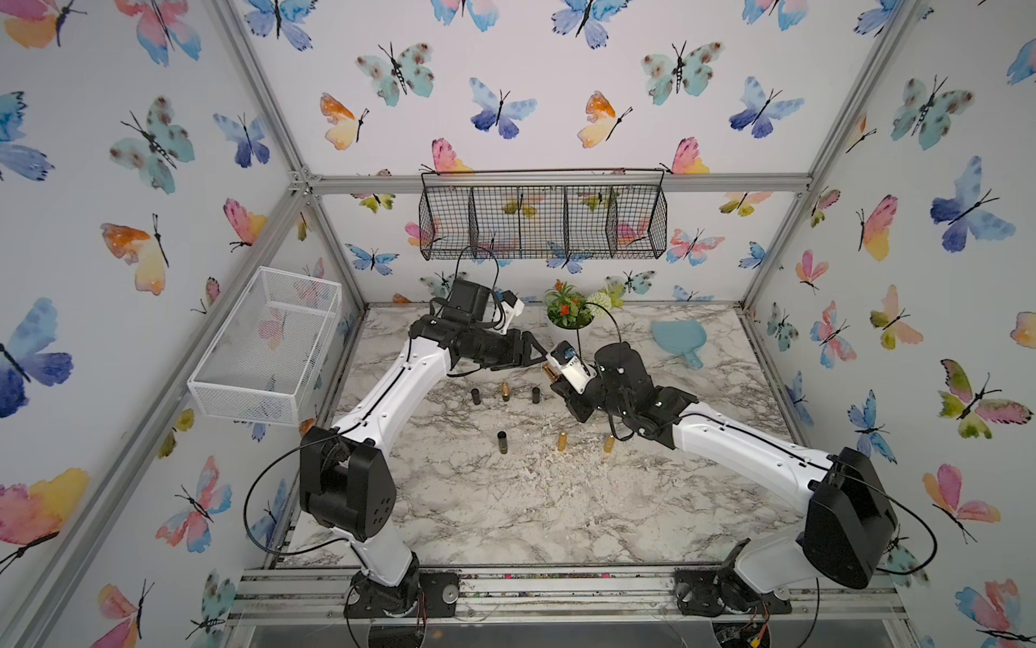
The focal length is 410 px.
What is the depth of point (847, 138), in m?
0.86
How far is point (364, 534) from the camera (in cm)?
46.2
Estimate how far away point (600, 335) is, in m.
1.16
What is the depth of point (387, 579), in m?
0.62
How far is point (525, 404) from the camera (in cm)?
102.2
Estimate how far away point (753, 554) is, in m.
0.61
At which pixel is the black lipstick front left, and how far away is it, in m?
(503, 445), 0.905 m
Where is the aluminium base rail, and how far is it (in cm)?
(574, 592), 76.7 cm
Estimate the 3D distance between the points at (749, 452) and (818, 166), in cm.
77.4
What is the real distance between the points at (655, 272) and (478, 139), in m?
0.62
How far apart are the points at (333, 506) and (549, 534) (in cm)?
48.2
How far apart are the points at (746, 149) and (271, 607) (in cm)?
133.4
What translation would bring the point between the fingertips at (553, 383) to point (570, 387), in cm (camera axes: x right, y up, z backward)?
2.6, 0.1, 9.4
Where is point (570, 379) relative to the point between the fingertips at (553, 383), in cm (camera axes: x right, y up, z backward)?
2.5, 1.6, 9.8
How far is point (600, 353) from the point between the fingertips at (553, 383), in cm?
18.9
